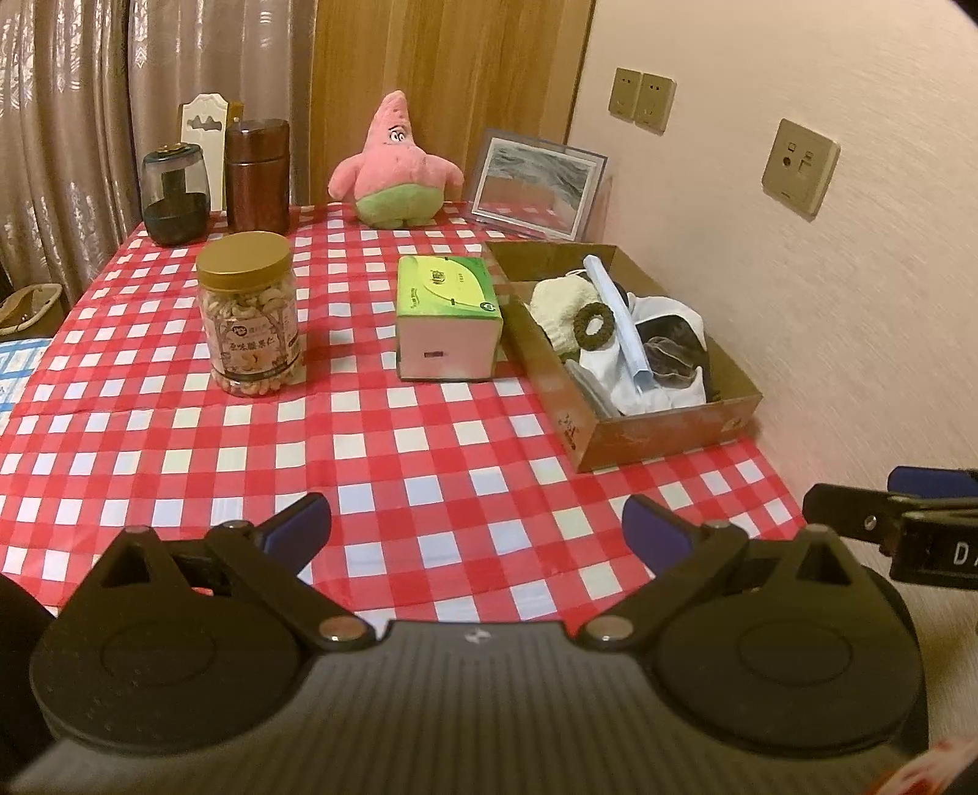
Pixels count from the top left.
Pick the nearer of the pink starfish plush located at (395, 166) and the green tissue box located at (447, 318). green tissue box
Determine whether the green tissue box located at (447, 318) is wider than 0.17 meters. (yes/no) no
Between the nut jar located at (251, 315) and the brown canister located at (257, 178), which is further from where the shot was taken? brown canister
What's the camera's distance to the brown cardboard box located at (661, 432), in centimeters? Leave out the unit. 39.4
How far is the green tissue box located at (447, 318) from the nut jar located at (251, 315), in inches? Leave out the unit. 7.1
